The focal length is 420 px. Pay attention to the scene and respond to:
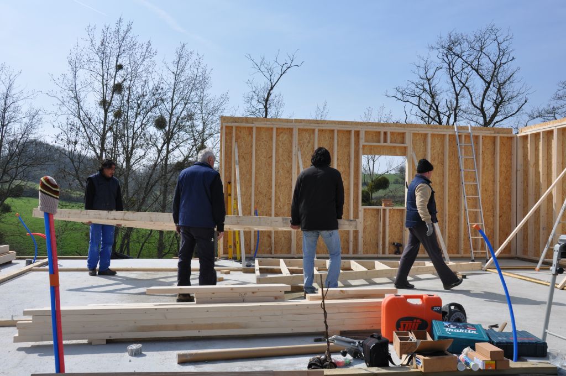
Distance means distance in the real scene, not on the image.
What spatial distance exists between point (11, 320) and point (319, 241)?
21.4ft

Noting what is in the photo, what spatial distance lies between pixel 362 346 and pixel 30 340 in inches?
99.5

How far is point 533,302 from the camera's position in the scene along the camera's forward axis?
199 inches

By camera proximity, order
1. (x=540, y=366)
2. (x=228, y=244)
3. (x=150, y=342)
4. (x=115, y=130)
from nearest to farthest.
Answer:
(x=540, y=366), (x=150, y=342), (x=228, y=244), (x=115, y=130)

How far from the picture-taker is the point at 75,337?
3332 mm

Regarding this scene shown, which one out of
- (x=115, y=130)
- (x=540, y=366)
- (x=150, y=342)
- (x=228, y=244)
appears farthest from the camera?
(x=115, y=130)

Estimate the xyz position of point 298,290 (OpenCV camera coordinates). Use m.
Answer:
(0.20, 1.34, 5.50)

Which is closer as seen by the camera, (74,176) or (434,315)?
(434,315)

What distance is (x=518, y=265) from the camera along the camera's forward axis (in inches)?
343

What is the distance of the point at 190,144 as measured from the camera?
16.9 metres

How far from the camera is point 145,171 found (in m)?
16.5

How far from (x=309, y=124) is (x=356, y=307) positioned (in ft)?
20.0

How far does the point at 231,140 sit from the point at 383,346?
6.88 m

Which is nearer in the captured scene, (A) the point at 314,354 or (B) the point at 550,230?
(A) the point at 314,354

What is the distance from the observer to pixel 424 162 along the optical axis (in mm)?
5539

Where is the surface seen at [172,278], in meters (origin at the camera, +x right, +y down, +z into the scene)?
(-1.65, 1.36, 6.28)

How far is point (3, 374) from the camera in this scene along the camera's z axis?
2.70m

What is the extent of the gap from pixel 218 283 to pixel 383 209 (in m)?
5.05

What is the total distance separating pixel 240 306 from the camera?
3.61m

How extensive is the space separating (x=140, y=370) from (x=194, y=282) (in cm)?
310

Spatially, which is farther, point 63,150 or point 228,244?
point 63,150

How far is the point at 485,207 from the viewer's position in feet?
32.6

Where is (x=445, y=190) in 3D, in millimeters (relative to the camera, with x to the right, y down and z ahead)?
(3779, 58, 9766)
